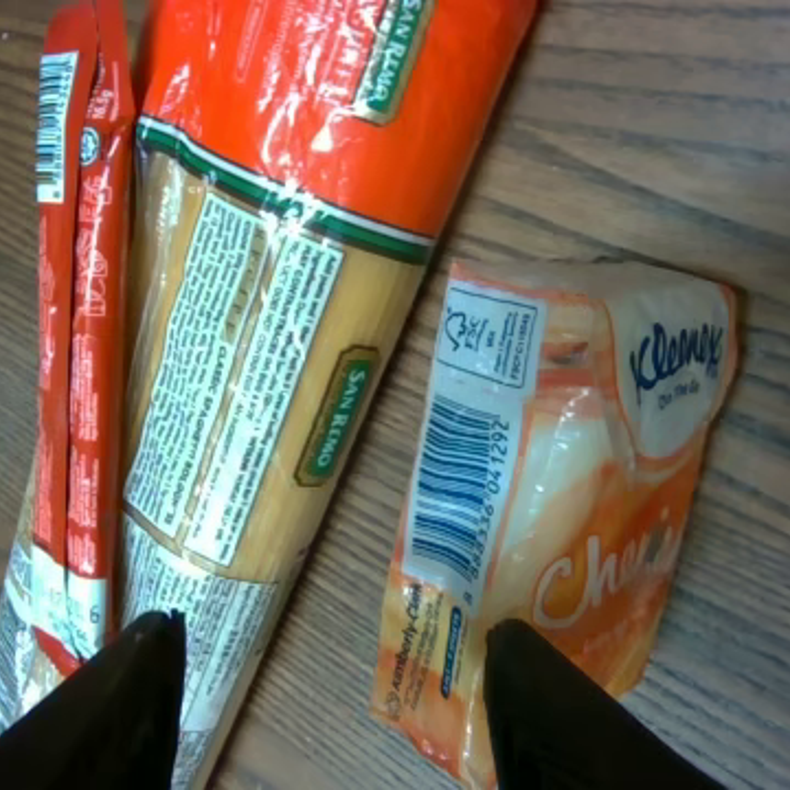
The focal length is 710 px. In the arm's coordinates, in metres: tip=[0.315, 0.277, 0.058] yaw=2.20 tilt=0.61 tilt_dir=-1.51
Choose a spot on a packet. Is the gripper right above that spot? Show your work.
Packet: at (584, 363)
Spot straight below the gripper: (497, 525)
Error right in the picture ~ 0.026 m
Error up in the picture ~ 0.039 m
Picture right, in the arm's axes = (cos(yaw), sin(yaw)) = (cos(2.20), sin(2.20)) = (-0.589, 0.808)
Picture up, in the arm's axes = (-sin(yaw), cos(yaw)) = (-0.808, -0.589)
Move = error right * picture right + error up * picture up = 0.026 * (-0.589, 0.808) + 0.039 * (-0.808, -0.589) = (-0.047, -0.002) m
New position = tip + move = (0.315, 0.277) + (-0.047, -0.002) = (0.268, 0.275) m
Distance to move = sqrt((-0.047)**2 + (-0.002)**2) = 0.047 m
Lined up (within 0.02 m)? 0.047 >= 0.02, so no
